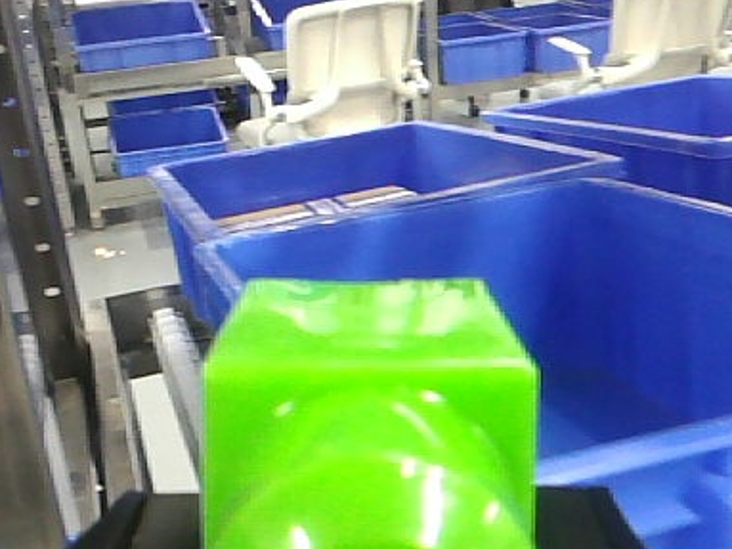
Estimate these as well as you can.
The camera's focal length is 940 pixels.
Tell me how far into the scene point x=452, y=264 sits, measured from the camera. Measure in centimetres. 74.0 cm.
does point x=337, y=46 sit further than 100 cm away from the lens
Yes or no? Yes.
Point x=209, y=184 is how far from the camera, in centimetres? 112.0 cm.
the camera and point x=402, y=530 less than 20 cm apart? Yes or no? Yes.
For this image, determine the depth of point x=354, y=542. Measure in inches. 3.0 in.
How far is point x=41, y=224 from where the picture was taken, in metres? 0.873 m.
